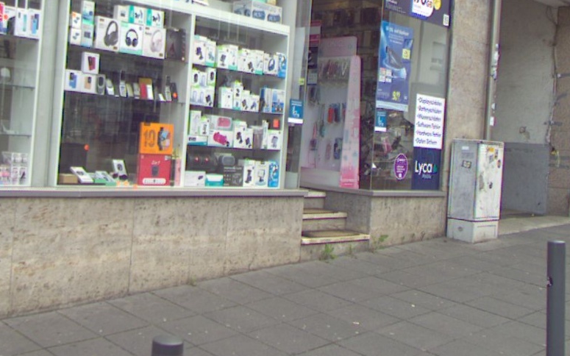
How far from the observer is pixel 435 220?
839 centimetres

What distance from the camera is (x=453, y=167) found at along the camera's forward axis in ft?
28.2

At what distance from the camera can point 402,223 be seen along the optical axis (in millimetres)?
7886

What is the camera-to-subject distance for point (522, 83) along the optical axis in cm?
1180

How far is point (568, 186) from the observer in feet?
37.2

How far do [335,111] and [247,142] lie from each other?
7.33 feet

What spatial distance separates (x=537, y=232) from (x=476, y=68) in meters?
2.14

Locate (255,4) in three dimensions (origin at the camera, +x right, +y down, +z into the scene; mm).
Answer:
(-248, -1401, 6068)

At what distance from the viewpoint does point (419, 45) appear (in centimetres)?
878

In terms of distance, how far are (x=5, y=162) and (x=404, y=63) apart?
4547 mm

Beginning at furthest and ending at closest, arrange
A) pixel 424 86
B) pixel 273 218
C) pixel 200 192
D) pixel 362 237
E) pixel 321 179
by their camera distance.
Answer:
pixel 424 86 > pixel 321 179 > pixel 362 237 > pixel 273 218 > pixel 200 192

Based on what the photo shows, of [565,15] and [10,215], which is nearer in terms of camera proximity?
[10,215]

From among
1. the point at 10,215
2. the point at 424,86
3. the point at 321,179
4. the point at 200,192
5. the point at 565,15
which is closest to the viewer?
the point at 10,215

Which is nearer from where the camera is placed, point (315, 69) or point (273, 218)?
point (273, 218)

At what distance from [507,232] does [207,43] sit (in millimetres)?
4921

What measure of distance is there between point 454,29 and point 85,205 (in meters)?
5.19

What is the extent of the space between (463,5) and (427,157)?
5.68ft

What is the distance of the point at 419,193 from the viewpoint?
26.5 ft

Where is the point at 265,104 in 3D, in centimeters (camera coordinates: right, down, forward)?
(-18, -60, 625)

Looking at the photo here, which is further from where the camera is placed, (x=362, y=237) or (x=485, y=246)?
(x=485, y=246)

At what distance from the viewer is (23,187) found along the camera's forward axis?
4.39 m

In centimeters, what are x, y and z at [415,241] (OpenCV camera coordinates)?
(131, 62, 795)

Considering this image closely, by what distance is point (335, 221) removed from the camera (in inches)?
295
